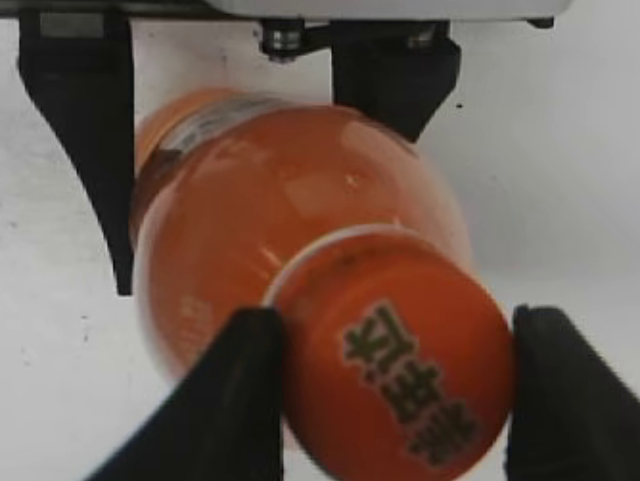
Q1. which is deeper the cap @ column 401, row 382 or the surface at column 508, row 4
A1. I think the surface at column 508, row 4.

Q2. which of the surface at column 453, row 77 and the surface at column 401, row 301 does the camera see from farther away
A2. The surface at column 453, row 77, it's more distant.

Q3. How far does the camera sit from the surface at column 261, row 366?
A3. 103 millimeters, roughly.

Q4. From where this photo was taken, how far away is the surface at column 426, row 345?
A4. 109 millimeters, roughly.

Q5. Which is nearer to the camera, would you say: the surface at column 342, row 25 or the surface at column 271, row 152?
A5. I'd say the surface at column 271, row 152.

